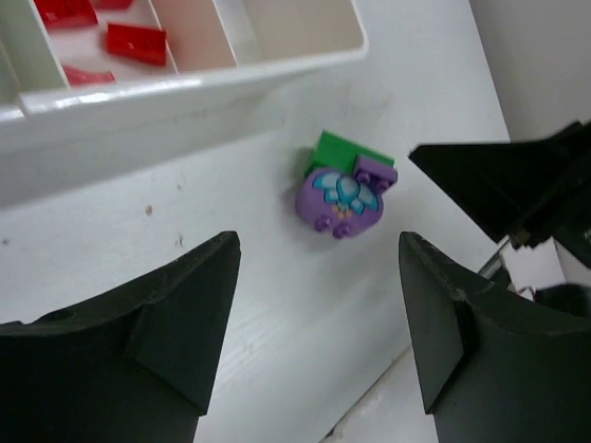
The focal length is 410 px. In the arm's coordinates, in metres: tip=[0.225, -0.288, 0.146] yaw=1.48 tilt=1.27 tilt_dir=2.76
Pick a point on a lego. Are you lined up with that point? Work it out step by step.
Lego: at (65, 8)
Spot straight below the gripper: (170, 268)
Offset right in the picture: about -0.079 m
Offset up in the picture: about 0.127 m
Picture right, in the arm's axes = (cos(yaw), sin(yaw)) = (cos(1.48), sin(1.48)) = (0.091, 0.996)
Picture up, in the arm's axes = (-sin(yaw), cos(yaw)) = (-0.996, 0.091)
Move = offset right * picture right + offset up * picture up = -0.079 * (0.091, 0.996) + 0.127 * (-0.996, 0.091) = (-0.134, -0.067) m
Goal = tip + move = (0.225, -0.288) + (-0.134, -0.067) = (0.091, -0.355) m
Distance to move = sqrt((-0.134)^2 + (-0.067)^2) = 0.150 m
Lined up (within 0.02 m)? 0.150 >= 0.02, so no
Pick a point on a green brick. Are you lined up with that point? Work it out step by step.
Green brick: at (336, 152)
Spot straight below the gripper: (170, 268)
Offset right in the picture: about 0.106 m
Offset up in the picture: about 0.092 m
Picture right, in the arm's axes = (cos(yaw), sin(yaw)) = (cos(1.48), sin(1.48)) = (0.091, 0.996)
Picture up, in the arm's axes = (-sin(yaw), cos(yaw)) = (-0.996, 0.091)
Move = offset right * picture right + offset up * picture up = 0.106 * (0.091, 0.996) + 0.092 * (-0.996, 0.091) = (-0.082, 0.114) m
Goal = tip + move = (0.225, -0.288) + (-0.082, 0.114) = (0.143, -0.174) m
Distance to move = sqrt((-0.082)^2 + 0.114^2) = 0.140 m
Lined up (within 0.02 m)? 0.140 >= 0.02, so no
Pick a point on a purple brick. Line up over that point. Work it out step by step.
Purple brick: at (372, 172)
Spot straight below the gripper: (170, 268)
Offset right in the picture: about 0.120 m
Offset up in the picture: about 0.072 m
Picture right, in the arm's axes = (cos(yaw), sin(yaw)) = (cos(1.48), sin(1.48)) = (0.091, 0.996)
Picture up, in the arm's axes = (-sin(yaw), cos(yaw)) = (-0.996, 0.091)
Move = offset right * picture right + offset up * picture up = 0.120 * (0.091, 0.996) + 0.072 * (-0.996, 0.091) = (-0.061, 0.126) m
Goal = tip + move = (0.225, -0.288) + (-0.061, 0.126) = (0.164, -0.162) m
Distance to move = sqrt((-0.061)^2 + 0.126^2) = 0.140 m
Lined up to begin with (within 0.02 m)? 0.140 >= 0.02, so no
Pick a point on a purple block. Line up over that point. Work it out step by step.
Purple block: at (334, 202)
Spot straight below the gripper: (170, 268)
Offset right in the picture: about 0.102 m
Offset up in the picture: about 0.050 m
Picture right, in the arm's axes = (cos(yaw), sin(yaw)) = (cos(1.48), sin(1.48)) = (0.091, 0.996)
Picture up, in the arm's axes = (-sin(yaw), cos(yaw)) = (-0.996, 0.091)
Move = offset right * picture right + offset up * picture up = 0.102 * (0.091, 0.996) + 0.050 * (-0.996, 0.091) = (-0.041, 0.106) m
Goal = tip + move = (0.225, -0.288) + (-0.041, 0.106) = (0.184, -0.182) m
Distance to move = sqrt((-0.041)^2 + 0.106^2) = 0.114 m
Lined up to begin with (within 0.02 m)? 0.114 >= 0.02, so no
